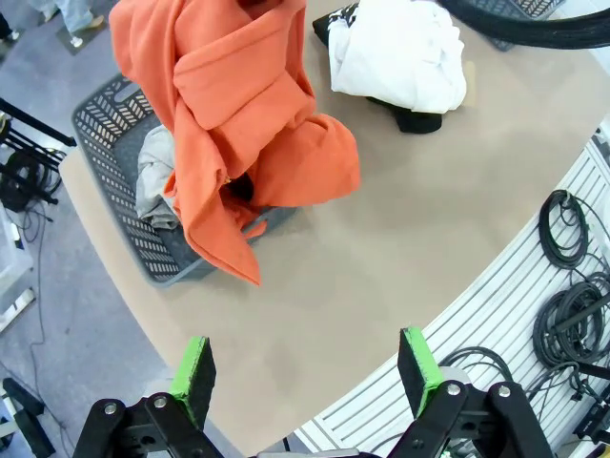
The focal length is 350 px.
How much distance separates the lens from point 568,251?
64.4cm

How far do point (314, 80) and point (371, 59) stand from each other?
4.85 inches

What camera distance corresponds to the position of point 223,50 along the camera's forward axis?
17.3 centimetres

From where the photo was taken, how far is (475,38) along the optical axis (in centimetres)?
57.4

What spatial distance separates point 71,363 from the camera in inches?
49.93

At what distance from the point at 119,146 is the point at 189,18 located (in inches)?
16.67

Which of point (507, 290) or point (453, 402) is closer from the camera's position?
point (453, 402)

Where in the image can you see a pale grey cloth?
(153,182)

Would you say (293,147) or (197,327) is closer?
(293,147)

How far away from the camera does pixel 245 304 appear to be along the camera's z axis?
0.480 meters

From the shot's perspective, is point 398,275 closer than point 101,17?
Yes

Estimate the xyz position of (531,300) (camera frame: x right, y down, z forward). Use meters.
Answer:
(0.498, 0.153, 0.632)

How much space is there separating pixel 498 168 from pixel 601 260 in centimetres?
48.3

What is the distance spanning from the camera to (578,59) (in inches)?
23.13

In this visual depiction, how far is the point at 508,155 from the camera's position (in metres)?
0.530

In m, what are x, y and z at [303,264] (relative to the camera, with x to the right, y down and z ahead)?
(-0.001, 0.049, 0.491)

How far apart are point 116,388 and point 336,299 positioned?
1.315 m

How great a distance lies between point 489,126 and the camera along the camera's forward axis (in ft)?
1.766
